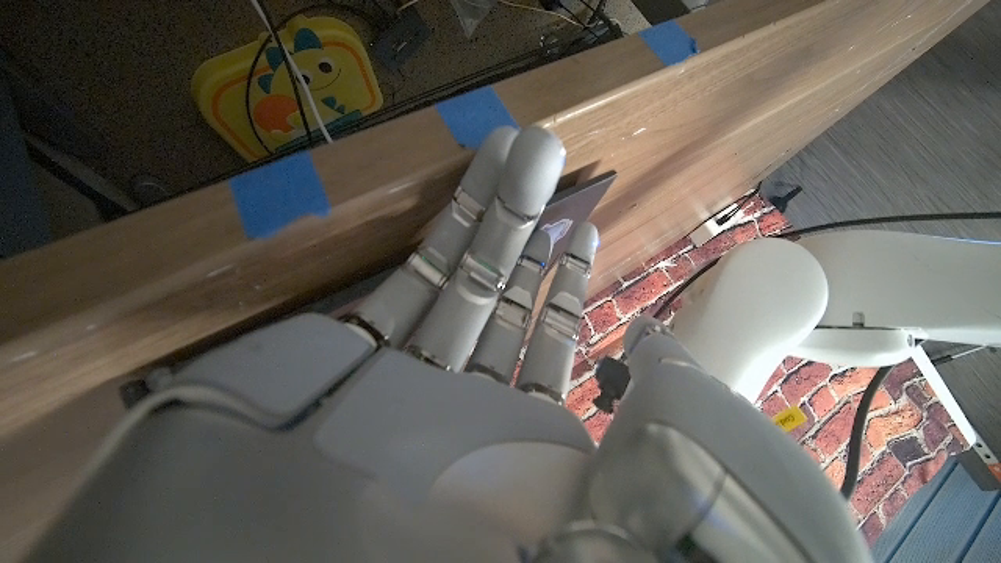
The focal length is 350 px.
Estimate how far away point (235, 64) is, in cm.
69.1
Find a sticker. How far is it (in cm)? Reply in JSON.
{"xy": [279, 194], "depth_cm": 9.8}
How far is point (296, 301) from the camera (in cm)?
12.6
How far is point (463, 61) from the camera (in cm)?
94.4
